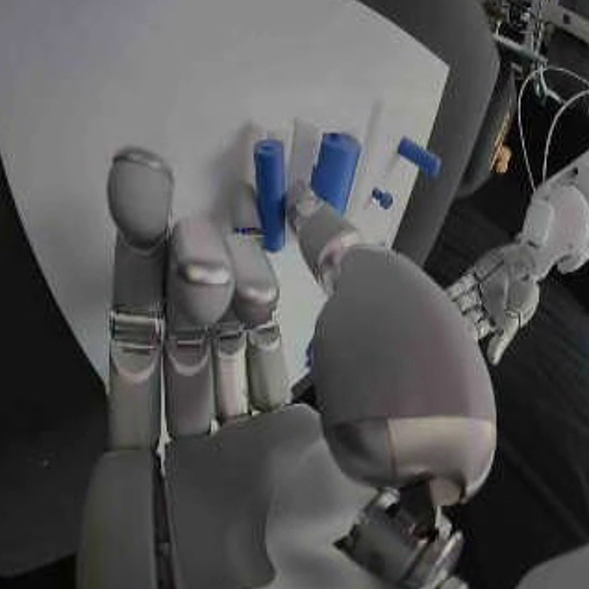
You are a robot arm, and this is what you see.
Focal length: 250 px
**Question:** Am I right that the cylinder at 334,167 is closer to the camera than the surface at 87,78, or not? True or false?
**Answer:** False

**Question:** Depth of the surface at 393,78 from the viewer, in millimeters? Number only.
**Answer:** 162

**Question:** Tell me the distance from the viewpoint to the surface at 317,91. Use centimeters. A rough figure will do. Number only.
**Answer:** 13

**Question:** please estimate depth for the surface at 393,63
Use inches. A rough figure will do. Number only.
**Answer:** 6

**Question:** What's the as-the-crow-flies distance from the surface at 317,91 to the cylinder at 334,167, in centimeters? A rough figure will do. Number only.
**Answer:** 4

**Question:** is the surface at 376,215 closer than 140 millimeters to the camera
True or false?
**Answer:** False

